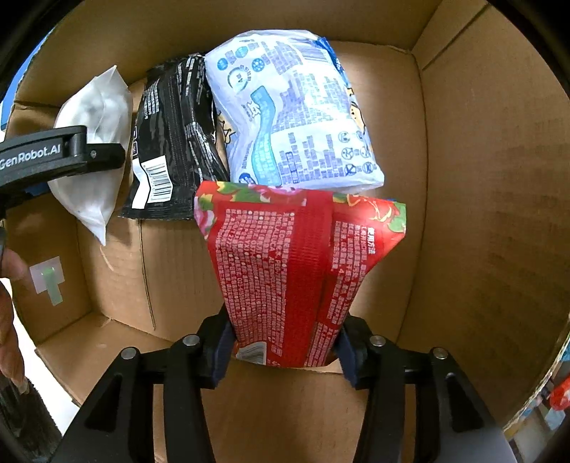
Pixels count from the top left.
Question: What is the depth value of the black packet near (171, 142)? Measure in cm. Digits only.
Answer: 10.8

Question: What's the camera's distance to the light blue packet near (296, 114)? Measure in cm. Digits only.
Answer: 7.6

Question: Report the depth value at pixel (302, 235). Measure in cm. Digits only.
Answer: 7.0

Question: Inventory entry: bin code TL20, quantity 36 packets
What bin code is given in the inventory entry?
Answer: The bin code is TL20.

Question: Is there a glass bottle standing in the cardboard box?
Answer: No, there is no glass bottle in the box.

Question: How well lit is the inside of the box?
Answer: Fairly evenly lit, with soft shadows

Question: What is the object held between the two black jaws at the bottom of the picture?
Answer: A red printed packet

